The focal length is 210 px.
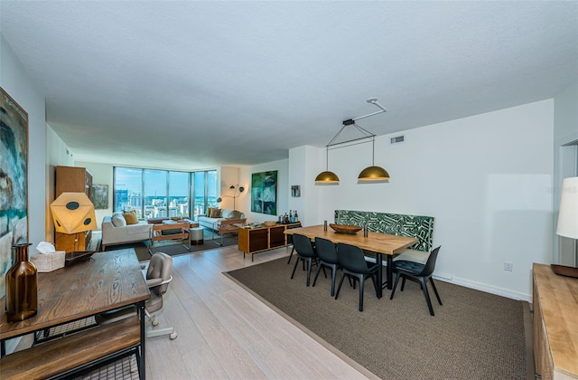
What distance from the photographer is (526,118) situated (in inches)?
113

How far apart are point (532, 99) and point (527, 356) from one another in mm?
2955

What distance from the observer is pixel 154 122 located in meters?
3.62

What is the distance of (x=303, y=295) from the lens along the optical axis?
3020 mm

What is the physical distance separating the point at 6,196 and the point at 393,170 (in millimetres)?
4949

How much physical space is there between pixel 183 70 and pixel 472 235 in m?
4.51

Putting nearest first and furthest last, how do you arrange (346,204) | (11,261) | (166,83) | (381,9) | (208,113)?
(381,9), (11,261), (166,83), (208,113), (346,204)

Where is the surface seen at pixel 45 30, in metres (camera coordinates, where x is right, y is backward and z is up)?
(-1.80, -1.56, 1.18)

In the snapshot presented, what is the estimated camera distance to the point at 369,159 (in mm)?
4559

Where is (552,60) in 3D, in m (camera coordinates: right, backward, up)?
(2.37, -1.89, 1.17)

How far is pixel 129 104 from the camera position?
9.43 feet

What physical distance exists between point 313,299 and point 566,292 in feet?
7.55

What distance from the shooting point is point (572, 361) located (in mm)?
896

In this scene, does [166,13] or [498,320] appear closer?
[166,13]

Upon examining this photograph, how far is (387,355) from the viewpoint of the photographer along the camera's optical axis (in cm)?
193

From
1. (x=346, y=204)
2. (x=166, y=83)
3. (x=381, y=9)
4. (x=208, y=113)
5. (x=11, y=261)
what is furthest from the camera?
(x=346, y=204)

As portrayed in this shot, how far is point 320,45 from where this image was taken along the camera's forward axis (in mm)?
1717

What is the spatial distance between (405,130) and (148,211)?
33.4ft

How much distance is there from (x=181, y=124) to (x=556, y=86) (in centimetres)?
509

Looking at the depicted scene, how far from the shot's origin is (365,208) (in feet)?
15.3

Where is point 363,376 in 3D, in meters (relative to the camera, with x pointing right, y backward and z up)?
(0.61, -1.71, -1.51)

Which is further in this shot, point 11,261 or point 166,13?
point 11,261

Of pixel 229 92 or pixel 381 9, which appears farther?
pixel 229 92
